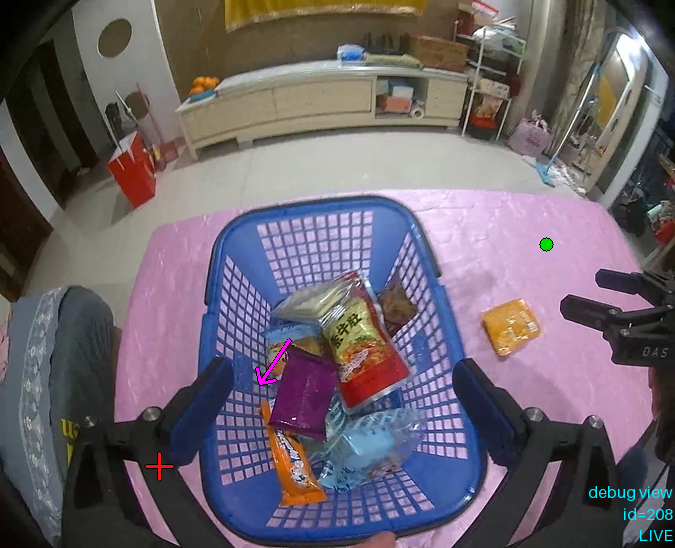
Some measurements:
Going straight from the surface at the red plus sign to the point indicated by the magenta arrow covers 188 mm.
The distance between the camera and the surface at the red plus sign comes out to 42 mm.
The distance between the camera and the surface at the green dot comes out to 371 mm.
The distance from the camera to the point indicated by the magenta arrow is 222 mm.
